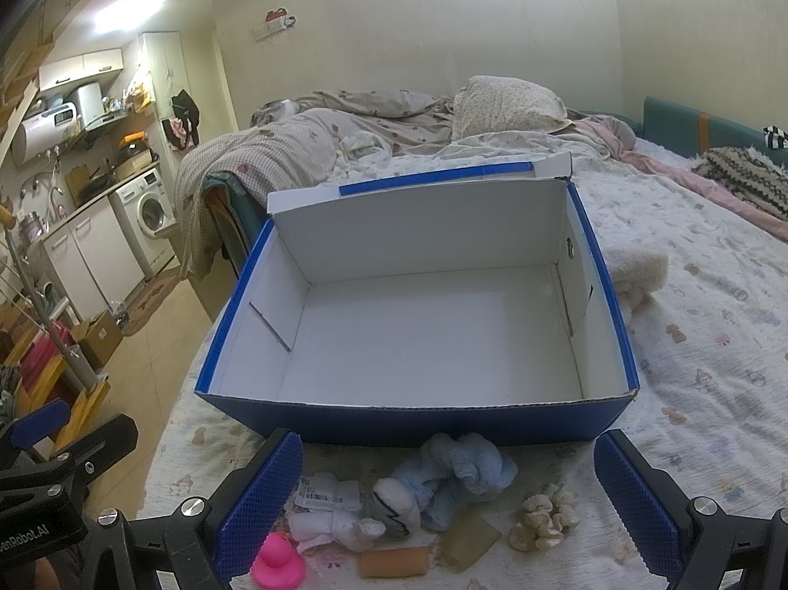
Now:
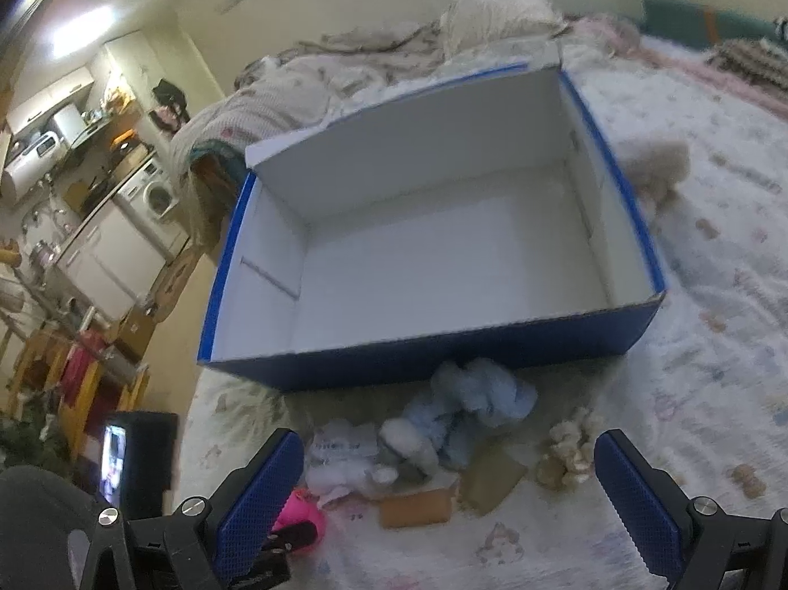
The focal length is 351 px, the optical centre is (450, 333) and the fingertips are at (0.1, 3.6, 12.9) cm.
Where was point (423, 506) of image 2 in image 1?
[402, 560]
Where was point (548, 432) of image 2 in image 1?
[522, 502]
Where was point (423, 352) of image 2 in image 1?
[420, 422]
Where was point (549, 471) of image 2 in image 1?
[522, 537]
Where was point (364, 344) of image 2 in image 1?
[365, 407]
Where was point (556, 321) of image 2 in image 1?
[541, 408]
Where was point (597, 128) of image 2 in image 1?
[596, 243]
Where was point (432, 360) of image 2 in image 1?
[427, 431]
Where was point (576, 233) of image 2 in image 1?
[560, 331]
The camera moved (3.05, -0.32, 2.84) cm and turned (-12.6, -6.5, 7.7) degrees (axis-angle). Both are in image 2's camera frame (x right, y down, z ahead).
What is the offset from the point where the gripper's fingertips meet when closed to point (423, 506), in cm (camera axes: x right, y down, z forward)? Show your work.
Match in image 1: (402, 560)
Lens distortion: large, but it has little effect on this depth
Without the rotation = (402, 560) rotated by (12.6, 6.5, -7.7) degrees = (468, 463)
Shift in x = 468 − 423 = 45 px
Pixels from centre = 468 − 450 = 18 px
Depth = (focal length × move right − pixels from centre × move ahead) / shift = (351 × 3.05 − 18 × 2.84) / 45 = (1070.55 − 51.12) / 45 = 1019.43 / 45 = 22.7 cm
Right of the camera ≈ -2.0 cm
Down from the camera ≈ 12.3 cm
Offset = (right, down, depth) − fingertips = (-2.0, 12.3, 22.7) − (0.1, 3.6, 12.9) = (-2.1, 8.7, 9.8) cm
If I closed now, would that point be between the fingertips? no
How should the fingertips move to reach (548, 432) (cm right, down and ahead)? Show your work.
Match in image 1: (522, 502)
Lens distortion: too large to triangulate
Depth ≈ 24.0 cm
Right of the camera ≈ 7.0 cm
Down from the camera ≈ 7.2 cm
Offset = (right, down, depth) − fingertips = (7.0, 7.2, 24.0) − (0.1, 3.6, 12.9) = (6.9, 3.6, 11.1) cm
If I closed now, would that point be between the fingertips? no
